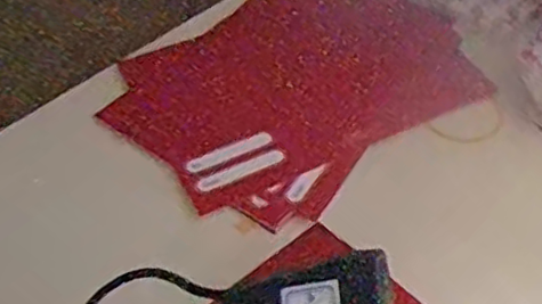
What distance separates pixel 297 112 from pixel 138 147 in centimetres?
12.6

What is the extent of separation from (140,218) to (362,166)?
214mm

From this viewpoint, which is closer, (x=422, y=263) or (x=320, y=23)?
(x=422, y=263)

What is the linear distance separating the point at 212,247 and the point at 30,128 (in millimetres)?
170

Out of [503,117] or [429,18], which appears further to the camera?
[429,18]

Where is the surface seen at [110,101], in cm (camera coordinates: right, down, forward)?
(-12.0, -3.8, 55.7)

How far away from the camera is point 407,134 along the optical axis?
0.532m

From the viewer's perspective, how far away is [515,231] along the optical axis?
1.669 ft

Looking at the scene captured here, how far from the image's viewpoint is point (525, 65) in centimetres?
54.5

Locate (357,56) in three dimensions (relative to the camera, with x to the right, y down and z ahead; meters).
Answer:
(0.071, -0.079, 0.579)

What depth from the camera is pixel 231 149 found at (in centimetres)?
52.5

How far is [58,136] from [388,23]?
280 mm

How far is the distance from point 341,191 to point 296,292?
7.86 inches

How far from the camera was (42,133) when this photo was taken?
55.3cm

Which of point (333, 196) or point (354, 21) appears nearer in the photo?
point (333, 196)

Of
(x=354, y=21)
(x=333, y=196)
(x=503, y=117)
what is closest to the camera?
(x=333, y=196)

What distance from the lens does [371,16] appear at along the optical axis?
605 millimetres

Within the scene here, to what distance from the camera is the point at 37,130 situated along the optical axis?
1.810 ft

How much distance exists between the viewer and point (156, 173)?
59.1cm

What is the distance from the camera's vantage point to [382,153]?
51.8 cm

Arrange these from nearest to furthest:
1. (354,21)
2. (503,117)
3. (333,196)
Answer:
(333,196) → (503,117) → (354,21)

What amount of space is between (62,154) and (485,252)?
1.067 feet

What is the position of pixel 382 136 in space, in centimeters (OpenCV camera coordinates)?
(8.5, -1.2, 53.4)
